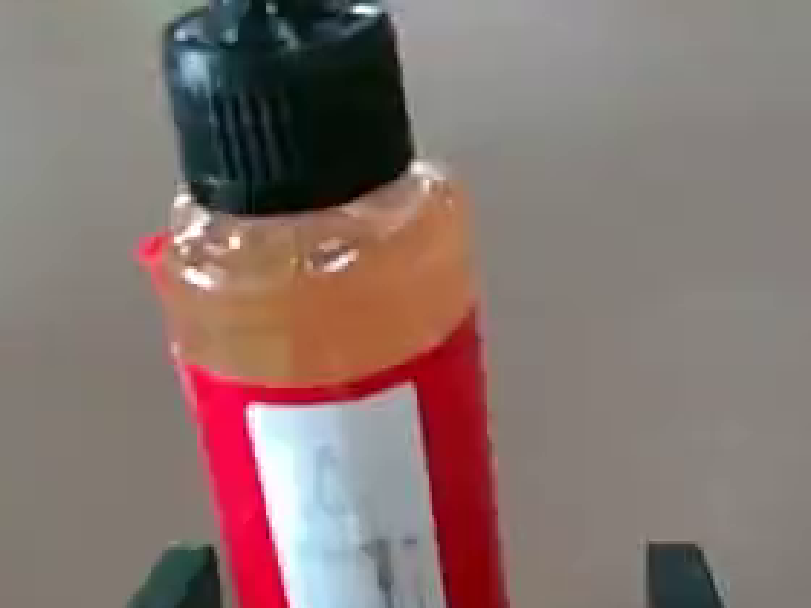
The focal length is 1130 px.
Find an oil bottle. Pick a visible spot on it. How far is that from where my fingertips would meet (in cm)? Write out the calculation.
Where the fingertips would meet: at (440, 577), depth ≈ 15.6 cm
Oil bottle: at (308, 264), depth ≈ 10.3 cm
Ahead = object depth − fingertip depth = 10.3 − 15.6 = -5.3 cm
Right of the fingertips ≈ -0.9 cm
Down from the fingertips ≈ -4.7 cm
Straight-line distance = √(ahead² + right² + down²) = √((-5.3)² + (-0.9)² + (-4.7)²) = 7.1 cm
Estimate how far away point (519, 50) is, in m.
0.409
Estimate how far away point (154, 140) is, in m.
0.358
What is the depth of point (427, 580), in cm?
11.9
